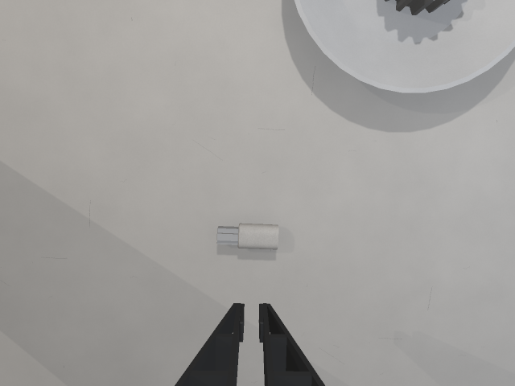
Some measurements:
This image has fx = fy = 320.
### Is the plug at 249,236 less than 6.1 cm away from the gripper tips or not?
No

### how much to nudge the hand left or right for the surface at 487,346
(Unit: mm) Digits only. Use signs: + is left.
-185

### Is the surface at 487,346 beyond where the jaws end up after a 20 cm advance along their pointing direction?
No

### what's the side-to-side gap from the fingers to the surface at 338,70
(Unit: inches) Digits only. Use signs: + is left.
-2.3

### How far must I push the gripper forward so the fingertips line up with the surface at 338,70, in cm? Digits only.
10.3

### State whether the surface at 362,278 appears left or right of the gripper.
right

